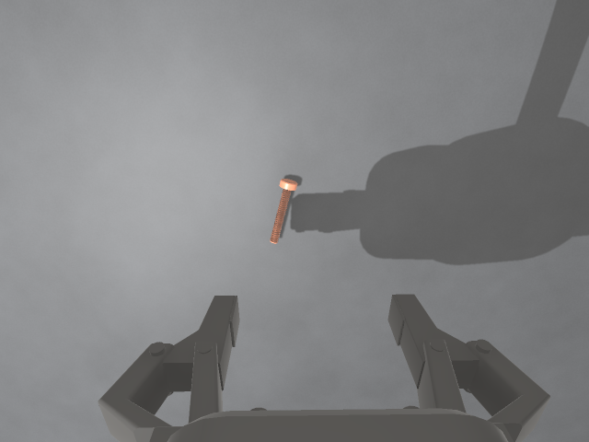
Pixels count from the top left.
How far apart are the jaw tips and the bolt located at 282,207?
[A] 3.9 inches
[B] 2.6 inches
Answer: B
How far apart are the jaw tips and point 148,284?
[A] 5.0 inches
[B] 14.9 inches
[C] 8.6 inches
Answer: A
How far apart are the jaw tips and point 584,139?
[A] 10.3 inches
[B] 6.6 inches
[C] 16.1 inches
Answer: B
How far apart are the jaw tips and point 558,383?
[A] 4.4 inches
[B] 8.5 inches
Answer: B
